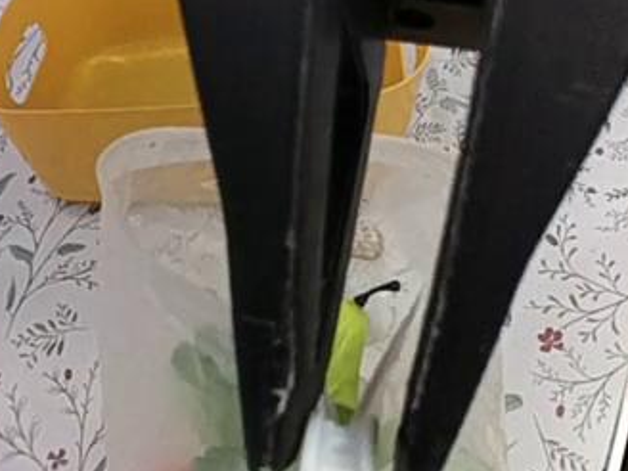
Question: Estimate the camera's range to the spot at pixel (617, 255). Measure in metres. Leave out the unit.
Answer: 0.436

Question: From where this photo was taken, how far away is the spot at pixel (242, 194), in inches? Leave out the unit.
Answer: 2.8

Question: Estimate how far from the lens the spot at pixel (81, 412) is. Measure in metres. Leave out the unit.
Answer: 0.387

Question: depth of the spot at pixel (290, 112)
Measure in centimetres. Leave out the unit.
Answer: 6.5

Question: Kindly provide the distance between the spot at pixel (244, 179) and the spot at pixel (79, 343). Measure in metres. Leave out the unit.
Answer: 0.383

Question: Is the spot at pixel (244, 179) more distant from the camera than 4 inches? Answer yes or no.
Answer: no

